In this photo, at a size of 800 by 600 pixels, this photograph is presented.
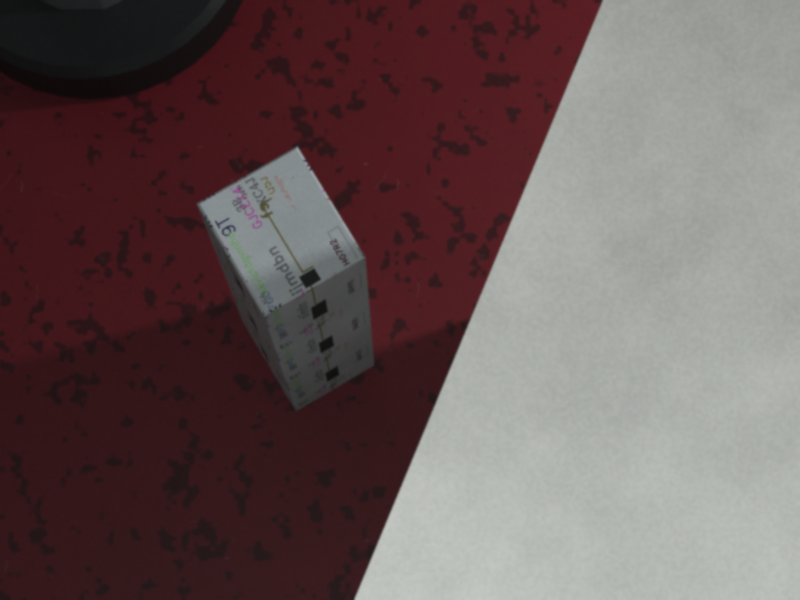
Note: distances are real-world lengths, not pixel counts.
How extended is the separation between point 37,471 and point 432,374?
0.577ft

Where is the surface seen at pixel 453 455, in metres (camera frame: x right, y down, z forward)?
(0.010, 0.029, 0.341)

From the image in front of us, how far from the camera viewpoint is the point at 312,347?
0.71m

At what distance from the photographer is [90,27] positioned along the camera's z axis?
0.81 m

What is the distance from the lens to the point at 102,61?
2.652 ft

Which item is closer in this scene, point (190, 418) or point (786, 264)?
point (786, 264)

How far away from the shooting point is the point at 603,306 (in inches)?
13.69

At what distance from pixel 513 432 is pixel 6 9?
1.744ft

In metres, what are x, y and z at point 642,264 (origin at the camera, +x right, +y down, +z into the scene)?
(0.046, -0.007, 0.350)

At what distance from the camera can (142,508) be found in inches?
31.45

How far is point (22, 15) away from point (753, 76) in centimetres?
51.8

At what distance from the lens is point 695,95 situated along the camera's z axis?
14.06 inches

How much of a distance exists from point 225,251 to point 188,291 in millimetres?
195

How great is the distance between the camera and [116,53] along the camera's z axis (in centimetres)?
80.9

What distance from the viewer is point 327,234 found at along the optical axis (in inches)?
24.77

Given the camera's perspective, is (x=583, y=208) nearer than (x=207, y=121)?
Yes

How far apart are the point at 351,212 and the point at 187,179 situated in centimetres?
7.5

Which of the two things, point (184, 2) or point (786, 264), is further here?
point (184, 2)

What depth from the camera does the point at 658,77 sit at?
35.8cm

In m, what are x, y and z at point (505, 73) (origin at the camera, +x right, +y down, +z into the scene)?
(0.048, -0.103, 0.844)

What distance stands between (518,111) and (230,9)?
0.14 meters
